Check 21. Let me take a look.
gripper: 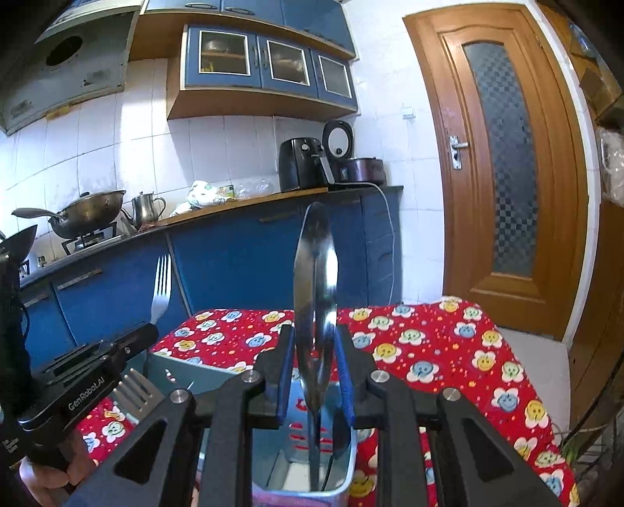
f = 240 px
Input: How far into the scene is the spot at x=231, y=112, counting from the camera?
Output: 100.2 cm.
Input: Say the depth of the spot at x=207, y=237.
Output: 62.9 cm.
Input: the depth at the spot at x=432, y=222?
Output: 123.1 cm.
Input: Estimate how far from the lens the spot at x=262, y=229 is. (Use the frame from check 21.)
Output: 75.2 cm.
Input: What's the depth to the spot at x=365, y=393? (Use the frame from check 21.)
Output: 7.4 cm.
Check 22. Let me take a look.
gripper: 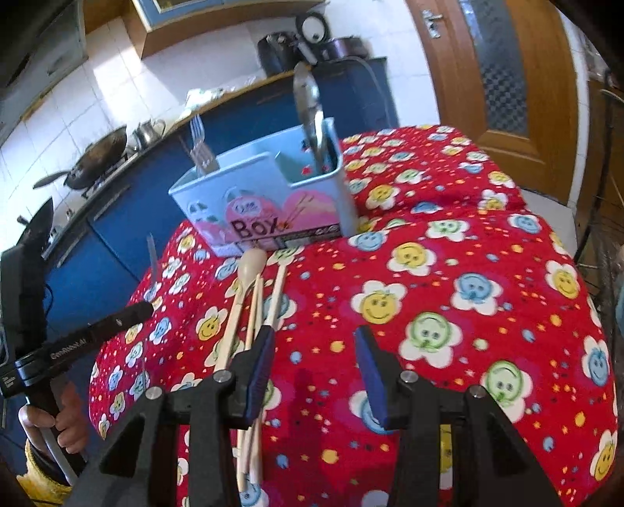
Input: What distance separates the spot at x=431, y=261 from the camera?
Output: 17.5 cm.
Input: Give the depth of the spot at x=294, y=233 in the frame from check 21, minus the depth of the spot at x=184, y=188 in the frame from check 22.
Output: 63.2 cm.
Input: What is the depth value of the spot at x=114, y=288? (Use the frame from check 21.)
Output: 46.2 cm.
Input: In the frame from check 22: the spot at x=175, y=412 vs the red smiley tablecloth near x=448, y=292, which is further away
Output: The red smiley tablecloth near x=448, y=292.
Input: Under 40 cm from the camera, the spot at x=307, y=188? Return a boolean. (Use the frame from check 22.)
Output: True
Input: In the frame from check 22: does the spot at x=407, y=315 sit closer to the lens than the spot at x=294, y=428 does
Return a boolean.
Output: False
